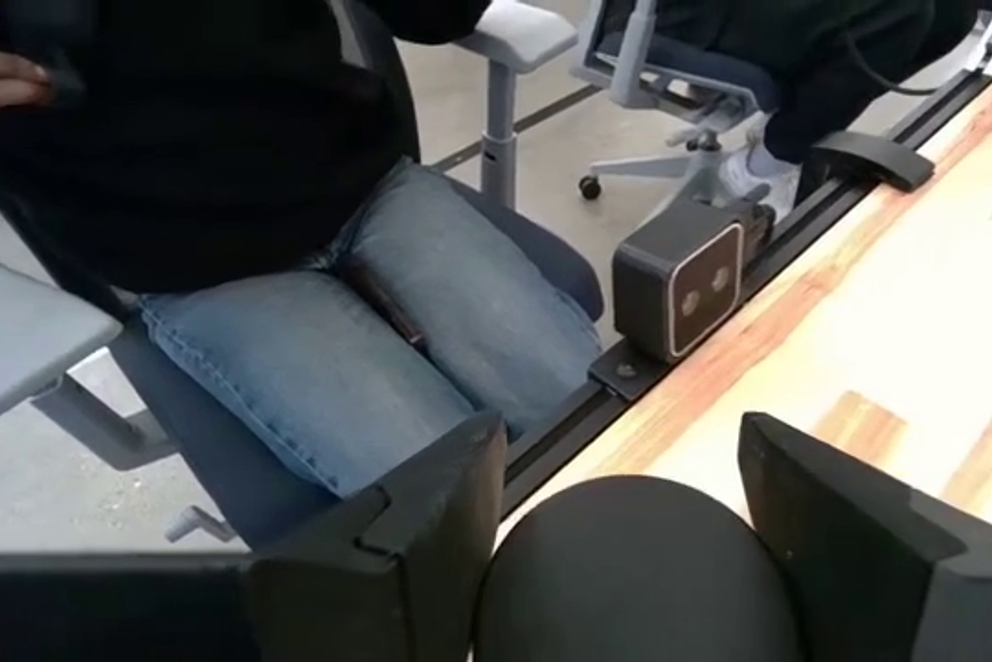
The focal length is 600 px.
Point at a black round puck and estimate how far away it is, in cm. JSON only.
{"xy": [634, 565], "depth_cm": 8.0}
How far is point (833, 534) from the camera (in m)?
0.075
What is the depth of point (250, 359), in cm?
55.9
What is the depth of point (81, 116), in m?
0.471
